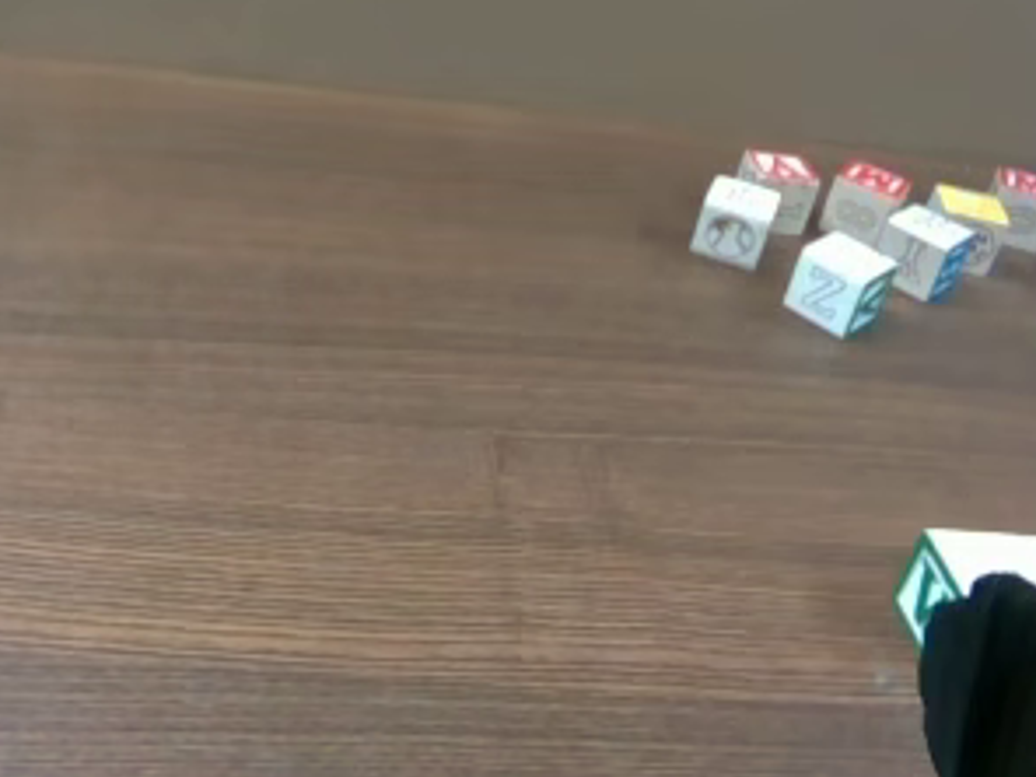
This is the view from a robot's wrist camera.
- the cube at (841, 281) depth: 46.8 centimeters.
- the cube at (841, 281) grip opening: 3.7 centimeters.
